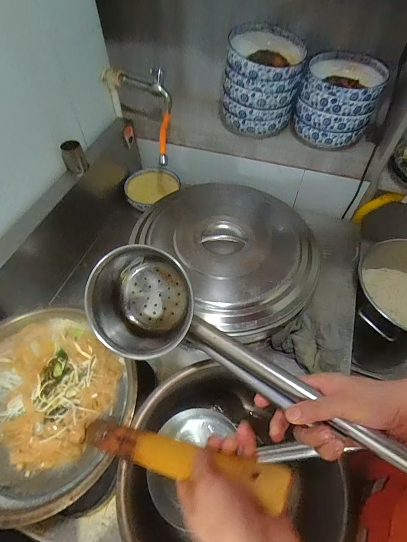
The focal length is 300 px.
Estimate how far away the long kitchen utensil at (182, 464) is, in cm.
38.1
